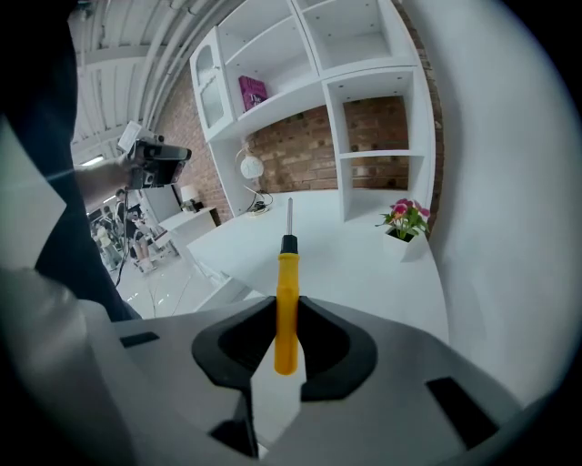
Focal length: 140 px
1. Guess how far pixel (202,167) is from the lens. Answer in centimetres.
140.8 cm.
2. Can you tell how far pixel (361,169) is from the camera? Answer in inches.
25.6 in.
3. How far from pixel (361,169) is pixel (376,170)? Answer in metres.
0.077 m.
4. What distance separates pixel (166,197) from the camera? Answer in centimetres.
201.6 cm.
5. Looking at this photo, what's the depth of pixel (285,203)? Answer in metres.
0.914 m.
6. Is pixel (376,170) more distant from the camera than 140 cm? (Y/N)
N.
